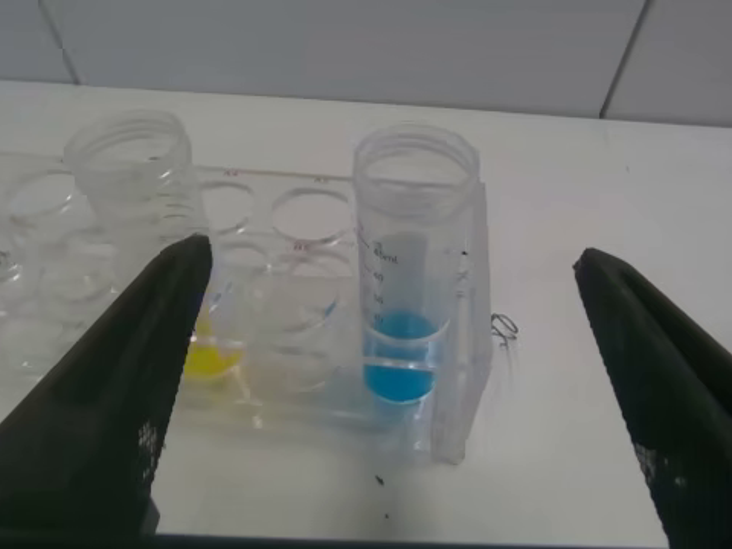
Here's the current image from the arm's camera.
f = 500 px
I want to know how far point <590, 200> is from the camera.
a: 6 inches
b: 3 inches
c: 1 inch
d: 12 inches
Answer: d
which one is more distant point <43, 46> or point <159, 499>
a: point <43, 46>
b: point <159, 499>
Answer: a
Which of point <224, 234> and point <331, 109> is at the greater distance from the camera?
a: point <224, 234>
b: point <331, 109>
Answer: b
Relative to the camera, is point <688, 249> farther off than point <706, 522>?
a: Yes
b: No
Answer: a
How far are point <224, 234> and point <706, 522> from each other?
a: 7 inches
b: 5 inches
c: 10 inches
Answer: c
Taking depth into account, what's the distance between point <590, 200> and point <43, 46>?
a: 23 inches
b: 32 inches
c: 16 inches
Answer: c
